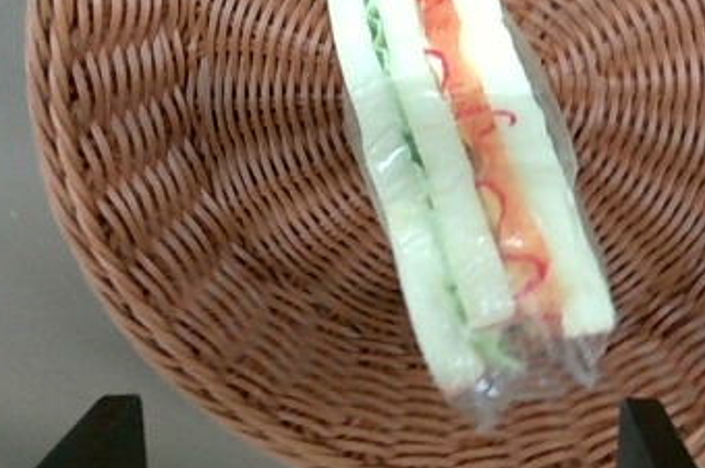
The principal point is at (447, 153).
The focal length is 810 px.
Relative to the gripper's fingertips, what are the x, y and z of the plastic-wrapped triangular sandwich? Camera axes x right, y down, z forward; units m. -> (0.016, -0.052, 0.045)
